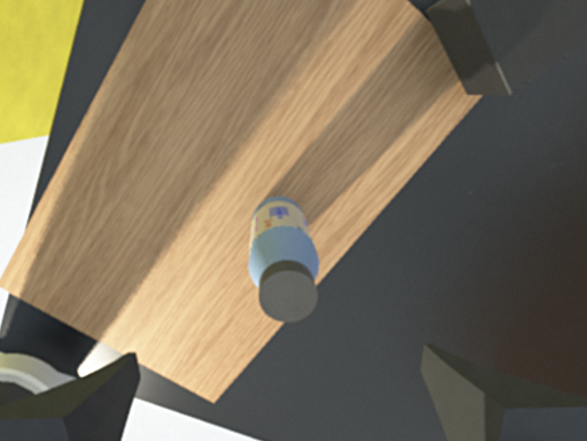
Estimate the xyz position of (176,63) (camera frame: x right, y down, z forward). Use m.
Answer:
(-0.083, -0.109, 0.261)

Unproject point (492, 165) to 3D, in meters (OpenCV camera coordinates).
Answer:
(0.153, -0.041, 0.306)

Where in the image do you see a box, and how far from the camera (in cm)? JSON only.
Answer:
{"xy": [535, 4], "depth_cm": 22.3}

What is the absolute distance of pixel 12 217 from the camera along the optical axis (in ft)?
3.248

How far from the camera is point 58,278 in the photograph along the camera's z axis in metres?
0.302

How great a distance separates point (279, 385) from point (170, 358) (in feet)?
0.357

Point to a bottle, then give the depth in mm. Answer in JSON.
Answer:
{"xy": [283, 260], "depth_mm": 194}

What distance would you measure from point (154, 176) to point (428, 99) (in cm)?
21.1

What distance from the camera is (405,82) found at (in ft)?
0.916

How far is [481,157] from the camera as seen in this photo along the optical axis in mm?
304

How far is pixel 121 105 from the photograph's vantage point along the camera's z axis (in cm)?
26.6

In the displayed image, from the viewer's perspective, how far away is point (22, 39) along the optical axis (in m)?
0.695

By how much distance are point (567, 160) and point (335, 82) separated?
0.632ft

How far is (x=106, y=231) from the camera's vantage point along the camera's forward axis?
293 millimetres

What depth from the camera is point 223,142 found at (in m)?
0.280
